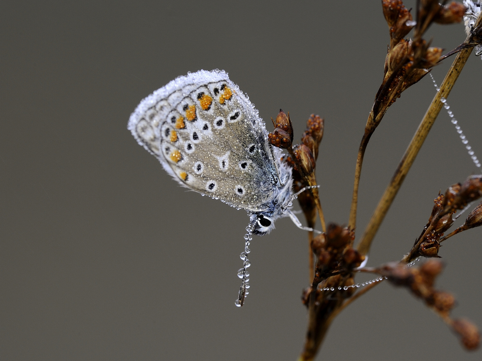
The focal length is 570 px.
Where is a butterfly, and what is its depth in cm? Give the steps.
Position in the image: (217, 146)
Edges: (156, 91), (311, 229)
Apparent span = √((311 - 156)² + (229 - 91)²) = 208 px
Actual span ≈ 2.2 cm
Distance = focal length · actual span / apparent span = 570 · 2.2 / 208 = 6.0 cm
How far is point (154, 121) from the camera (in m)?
0.056
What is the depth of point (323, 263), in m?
0.046
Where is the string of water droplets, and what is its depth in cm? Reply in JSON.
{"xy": [365, 283], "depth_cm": 5.1}
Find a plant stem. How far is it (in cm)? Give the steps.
Position in the image: (412, 151)
Edges: (360, 252), (470, 47)
Apparent span = √((470 - 360)² + (252 - 47)²) = 233 px
Actual span ≈ 2.1 cm
Distance = focal length · actual span / apparent span = 570 · 2.1 / 233 = 5.1 cm
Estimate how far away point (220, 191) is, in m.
0.060
